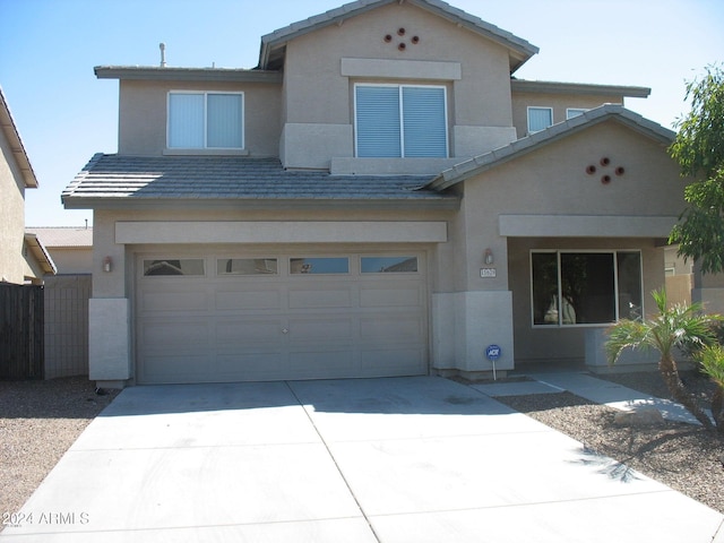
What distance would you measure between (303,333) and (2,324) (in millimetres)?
5622

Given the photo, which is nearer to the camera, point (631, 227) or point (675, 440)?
point (675, 440)

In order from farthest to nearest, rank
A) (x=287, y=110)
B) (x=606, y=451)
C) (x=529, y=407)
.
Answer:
(x=287, y=110)
(x=529, y=407)
(x=606, y=451)

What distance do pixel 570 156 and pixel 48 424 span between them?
921 cm

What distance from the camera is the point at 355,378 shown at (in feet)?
39.8

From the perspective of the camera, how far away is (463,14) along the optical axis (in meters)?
13.9

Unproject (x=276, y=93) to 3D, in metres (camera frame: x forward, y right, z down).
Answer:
(14.59, -1.85, -3.85)

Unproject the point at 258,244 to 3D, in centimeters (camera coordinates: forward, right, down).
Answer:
(1184, -181, -47)

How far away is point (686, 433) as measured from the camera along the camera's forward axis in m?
7.61

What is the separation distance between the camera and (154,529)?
200 inches

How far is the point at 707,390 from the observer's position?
1032 cm

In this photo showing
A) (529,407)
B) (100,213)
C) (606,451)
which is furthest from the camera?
(100,213)

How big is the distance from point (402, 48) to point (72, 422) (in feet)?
31.4

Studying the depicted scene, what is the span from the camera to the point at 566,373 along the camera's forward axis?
40.2 feet

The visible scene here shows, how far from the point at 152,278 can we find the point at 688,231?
8.63m

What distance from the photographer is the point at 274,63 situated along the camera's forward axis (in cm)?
1433

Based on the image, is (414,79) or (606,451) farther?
(414,79)

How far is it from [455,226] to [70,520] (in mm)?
8310

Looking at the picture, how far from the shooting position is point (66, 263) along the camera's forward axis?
3375 cm

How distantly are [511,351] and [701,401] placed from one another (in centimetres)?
314

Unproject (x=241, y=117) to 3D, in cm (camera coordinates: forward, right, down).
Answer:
(1450, -259, -332)

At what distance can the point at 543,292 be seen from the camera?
46.4ft
